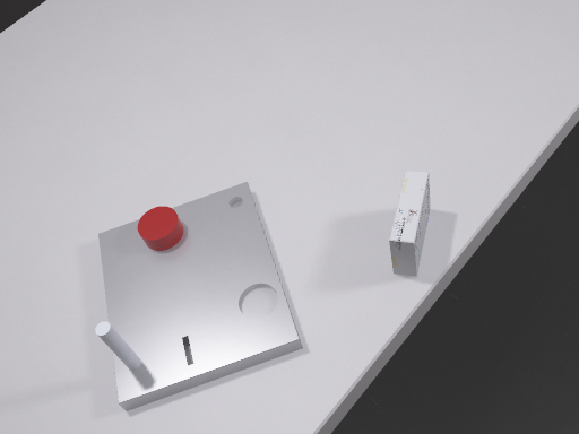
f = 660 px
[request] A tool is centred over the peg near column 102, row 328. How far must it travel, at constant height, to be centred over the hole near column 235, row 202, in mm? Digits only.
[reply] 180
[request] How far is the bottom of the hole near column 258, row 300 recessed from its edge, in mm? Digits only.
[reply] 5
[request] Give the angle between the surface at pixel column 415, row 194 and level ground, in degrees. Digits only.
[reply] 0
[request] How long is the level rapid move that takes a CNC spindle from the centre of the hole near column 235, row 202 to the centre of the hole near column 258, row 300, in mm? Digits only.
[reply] 115
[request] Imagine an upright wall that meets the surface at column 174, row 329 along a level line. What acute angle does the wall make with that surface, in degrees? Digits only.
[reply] 90
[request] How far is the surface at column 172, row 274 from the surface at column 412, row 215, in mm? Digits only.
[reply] 222
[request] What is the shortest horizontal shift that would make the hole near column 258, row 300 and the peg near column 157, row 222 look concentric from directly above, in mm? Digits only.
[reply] 127
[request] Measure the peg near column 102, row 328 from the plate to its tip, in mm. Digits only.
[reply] 64
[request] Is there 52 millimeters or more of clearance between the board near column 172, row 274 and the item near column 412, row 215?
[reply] Yes
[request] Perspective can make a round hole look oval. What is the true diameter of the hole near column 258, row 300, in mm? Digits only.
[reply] 35
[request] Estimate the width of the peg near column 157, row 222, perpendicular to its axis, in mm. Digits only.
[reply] 40
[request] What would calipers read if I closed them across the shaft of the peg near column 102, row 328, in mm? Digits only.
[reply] 12
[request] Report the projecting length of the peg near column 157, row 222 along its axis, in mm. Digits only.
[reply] 18
